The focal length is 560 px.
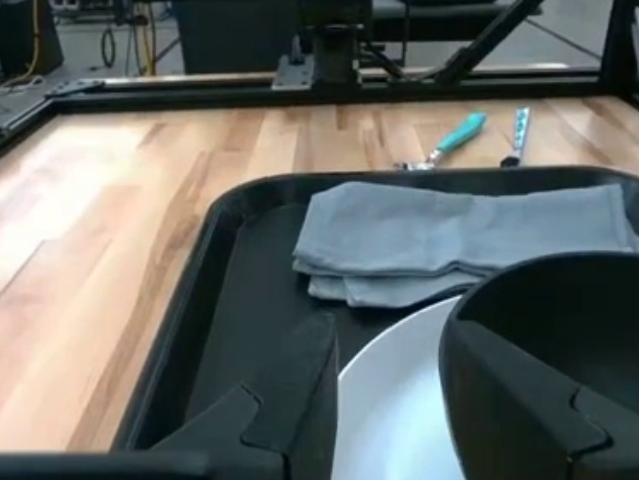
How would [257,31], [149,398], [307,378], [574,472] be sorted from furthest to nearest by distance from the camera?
[257,31] → [149,398] → [307,378] → [574,472]

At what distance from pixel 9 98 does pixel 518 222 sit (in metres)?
4.001

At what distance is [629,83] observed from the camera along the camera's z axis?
73.0cm

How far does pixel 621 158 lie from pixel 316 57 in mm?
403

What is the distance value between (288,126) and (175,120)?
0.153 meters

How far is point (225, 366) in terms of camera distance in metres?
0.318

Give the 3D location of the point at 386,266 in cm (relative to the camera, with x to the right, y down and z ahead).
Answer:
(4.4, 1.8, 36.6)

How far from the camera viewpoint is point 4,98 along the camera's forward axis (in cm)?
364.4

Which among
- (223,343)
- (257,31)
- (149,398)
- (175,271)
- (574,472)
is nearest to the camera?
(574,472)

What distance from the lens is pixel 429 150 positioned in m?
0.603

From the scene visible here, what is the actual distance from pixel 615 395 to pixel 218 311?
0.241 meters

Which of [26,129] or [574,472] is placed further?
[26,129]

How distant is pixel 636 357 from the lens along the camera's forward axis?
23.3cm

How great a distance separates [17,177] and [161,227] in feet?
0.699

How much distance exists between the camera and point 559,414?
0.065m

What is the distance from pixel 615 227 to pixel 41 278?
0.411 meters

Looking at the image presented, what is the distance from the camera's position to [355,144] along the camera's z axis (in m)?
0.622

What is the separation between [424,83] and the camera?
755mm

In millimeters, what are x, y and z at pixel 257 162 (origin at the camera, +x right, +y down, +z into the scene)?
(-65, -83, 596)

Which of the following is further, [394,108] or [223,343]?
[394,108]

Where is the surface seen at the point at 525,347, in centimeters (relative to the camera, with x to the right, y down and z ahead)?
(8.7, 4.5, 23.0)

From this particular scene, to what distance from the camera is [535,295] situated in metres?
0.228

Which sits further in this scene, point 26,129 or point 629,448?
point 26,129
